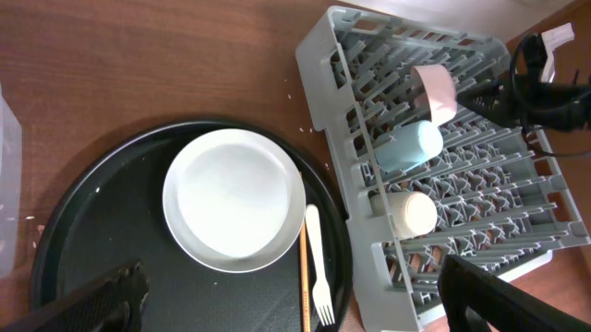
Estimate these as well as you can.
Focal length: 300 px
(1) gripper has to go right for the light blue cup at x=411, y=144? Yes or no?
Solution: Yes.
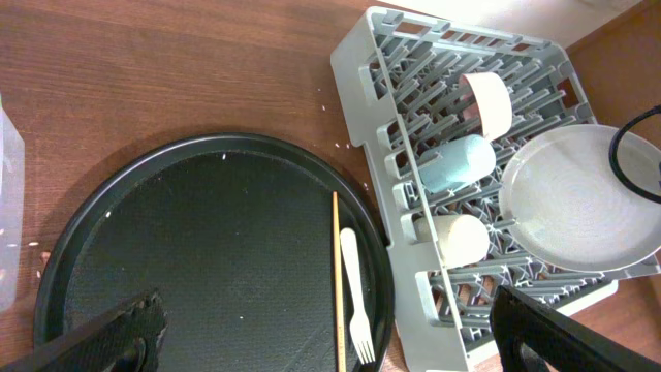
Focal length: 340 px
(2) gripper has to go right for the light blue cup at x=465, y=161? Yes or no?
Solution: Yes.
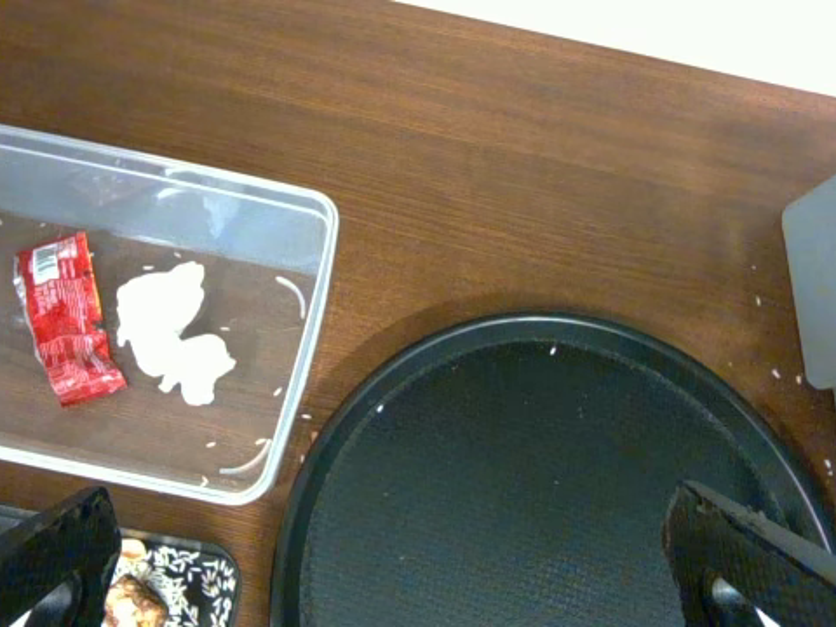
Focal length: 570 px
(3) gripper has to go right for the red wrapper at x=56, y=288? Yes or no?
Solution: No.
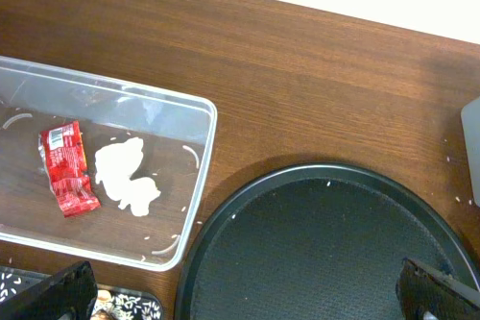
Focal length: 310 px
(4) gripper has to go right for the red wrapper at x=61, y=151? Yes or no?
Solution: No.
